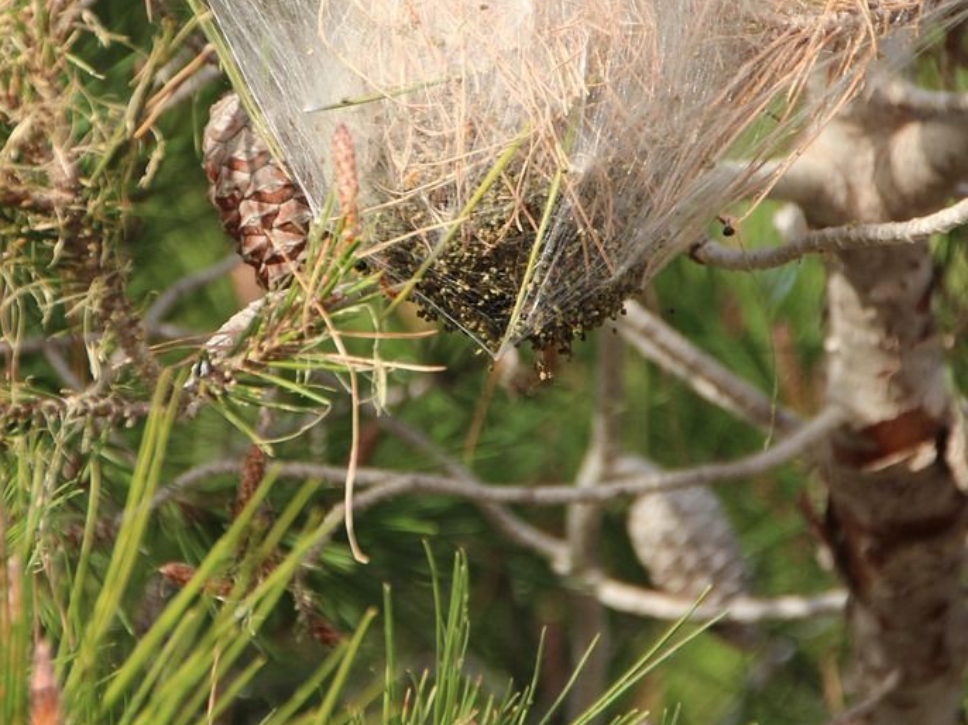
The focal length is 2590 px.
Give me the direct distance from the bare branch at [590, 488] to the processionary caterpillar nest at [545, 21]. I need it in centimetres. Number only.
30.2
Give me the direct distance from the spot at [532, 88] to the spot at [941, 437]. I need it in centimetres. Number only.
32.8
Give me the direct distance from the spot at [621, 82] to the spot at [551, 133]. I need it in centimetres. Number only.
3.1
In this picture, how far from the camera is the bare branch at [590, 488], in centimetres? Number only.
96.8
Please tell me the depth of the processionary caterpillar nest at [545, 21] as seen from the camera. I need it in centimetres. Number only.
70.4
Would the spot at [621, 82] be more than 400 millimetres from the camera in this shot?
Yes
